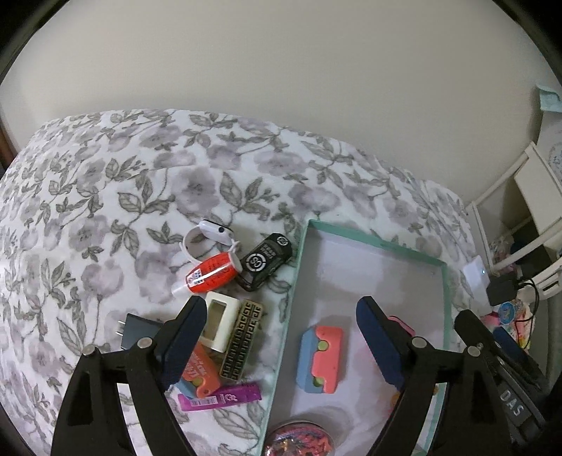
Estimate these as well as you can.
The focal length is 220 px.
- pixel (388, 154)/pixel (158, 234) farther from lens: pixel (388, 154)
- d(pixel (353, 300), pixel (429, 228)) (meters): 0.220
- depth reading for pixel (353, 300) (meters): 0.233
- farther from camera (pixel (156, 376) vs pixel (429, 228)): pixel (429, 228)
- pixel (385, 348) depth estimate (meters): 0.074
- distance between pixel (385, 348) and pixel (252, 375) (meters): 0.156
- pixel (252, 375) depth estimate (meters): 0.182
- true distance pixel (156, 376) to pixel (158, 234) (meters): 0.206
